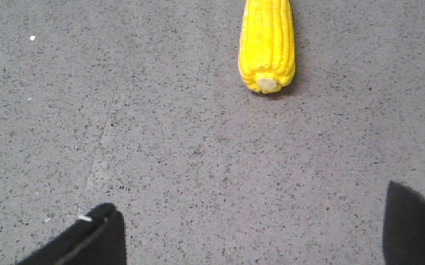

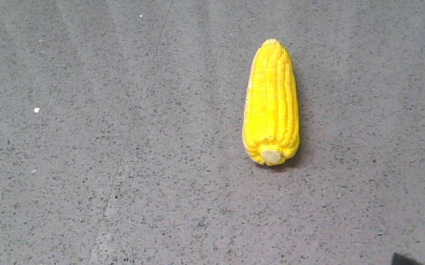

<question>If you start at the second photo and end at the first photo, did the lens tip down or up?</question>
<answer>down</answer>
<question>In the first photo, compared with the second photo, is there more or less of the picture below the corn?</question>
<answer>more</answer>
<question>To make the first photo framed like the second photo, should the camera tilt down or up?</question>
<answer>up</answer>
